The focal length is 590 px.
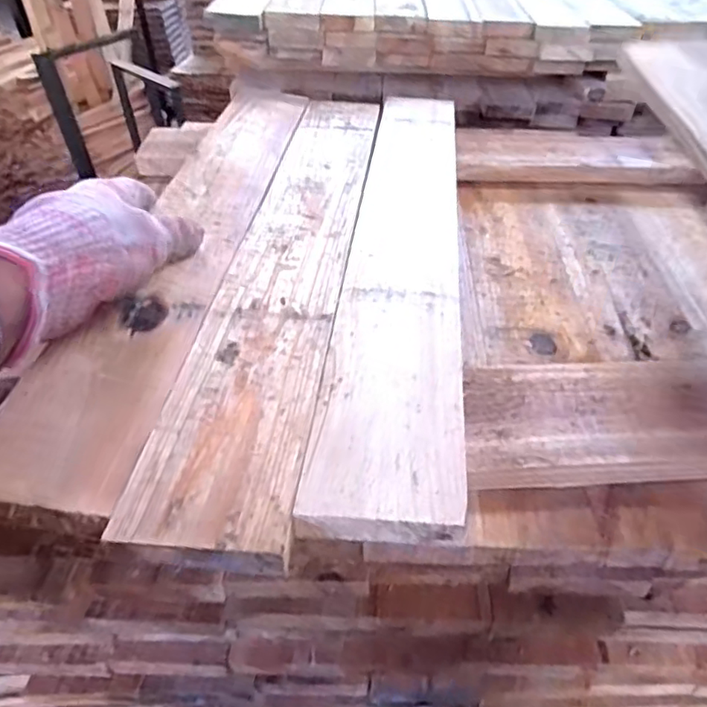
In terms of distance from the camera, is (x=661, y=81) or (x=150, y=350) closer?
(x=150, y=350)

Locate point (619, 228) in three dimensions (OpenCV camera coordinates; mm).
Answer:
(224, -105, 478)

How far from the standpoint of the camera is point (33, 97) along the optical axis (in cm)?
232.9

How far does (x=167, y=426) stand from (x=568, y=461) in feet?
0.626

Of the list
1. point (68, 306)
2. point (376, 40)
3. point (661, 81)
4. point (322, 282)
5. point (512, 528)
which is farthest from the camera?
point (376, 40)

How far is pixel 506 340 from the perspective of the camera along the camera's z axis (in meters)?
0.376

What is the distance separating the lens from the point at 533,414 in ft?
1.001

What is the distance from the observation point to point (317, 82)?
0.733m

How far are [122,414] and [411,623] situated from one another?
0.185 m

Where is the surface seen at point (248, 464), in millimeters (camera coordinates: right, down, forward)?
(-45, 48, 264)

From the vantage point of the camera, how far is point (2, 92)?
7.698 ft

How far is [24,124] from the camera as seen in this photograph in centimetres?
242.7

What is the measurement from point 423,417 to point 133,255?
6.91 inches

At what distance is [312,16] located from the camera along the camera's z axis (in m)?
0.658

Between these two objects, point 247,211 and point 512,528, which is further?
point 247,211

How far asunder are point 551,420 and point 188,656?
0.845 feet

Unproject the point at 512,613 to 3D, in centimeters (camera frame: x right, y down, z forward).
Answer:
(8.5, 13.9, 31.6)

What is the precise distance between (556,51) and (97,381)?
61.2 centimetres

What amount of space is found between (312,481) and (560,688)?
0.260 m

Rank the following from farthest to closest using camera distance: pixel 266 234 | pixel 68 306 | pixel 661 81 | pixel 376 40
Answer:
pixel 376 40, pixel 661 81, pixel 266 234, pixel 68 306

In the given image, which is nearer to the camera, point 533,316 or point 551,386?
point 551,386

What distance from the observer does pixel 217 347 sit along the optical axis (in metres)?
0.322

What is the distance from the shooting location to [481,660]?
0.368 metres
